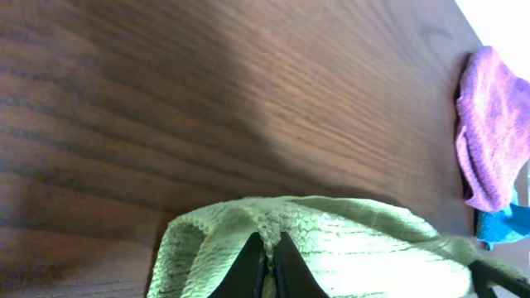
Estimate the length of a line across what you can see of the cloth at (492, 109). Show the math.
True size ≈ 24.9 cm
Edge pixels: (492, 48), (492, 211)
Size in pixels = 211 − 48 = 163 px
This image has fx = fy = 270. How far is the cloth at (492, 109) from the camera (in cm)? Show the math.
Depth = focal length × true size ÷ size in pixels = 270 × 24.9 ÷ 163 = 41.2 cm
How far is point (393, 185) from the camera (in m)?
0.252
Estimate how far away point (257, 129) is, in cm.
15.3
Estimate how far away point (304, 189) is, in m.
0.175
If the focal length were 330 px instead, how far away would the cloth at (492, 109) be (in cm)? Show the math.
Depth = focal length × true size ÷ size in pixels = 330 × 24.9 ÷ 163 = 50.4 cm
